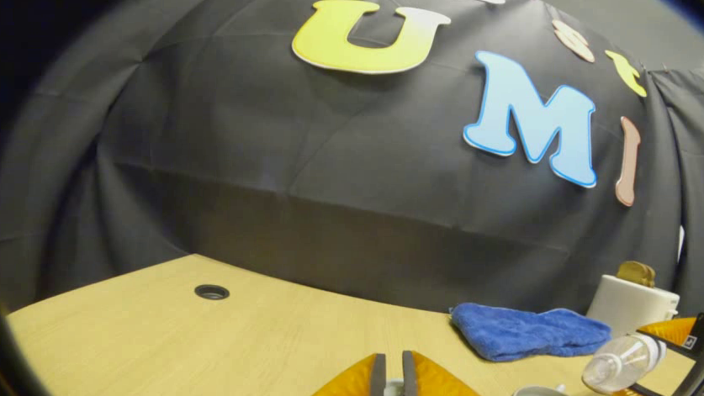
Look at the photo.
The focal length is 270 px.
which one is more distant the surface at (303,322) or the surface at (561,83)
The surface at (561,83).
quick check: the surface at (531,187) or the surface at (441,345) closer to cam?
The surface at (441,345).
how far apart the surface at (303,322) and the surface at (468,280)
Roughly 13.5 in.
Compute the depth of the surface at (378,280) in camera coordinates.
Roughly 19.4 in.
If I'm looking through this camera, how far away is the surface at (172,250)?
Roughly 20.1 in.
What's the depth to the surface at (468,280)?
Roughly 19.1 in.
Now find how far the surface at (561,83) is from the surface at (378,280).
Roughly 30.2 in.
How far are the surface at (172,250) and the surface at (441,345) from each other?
Roughly 23.6 in.
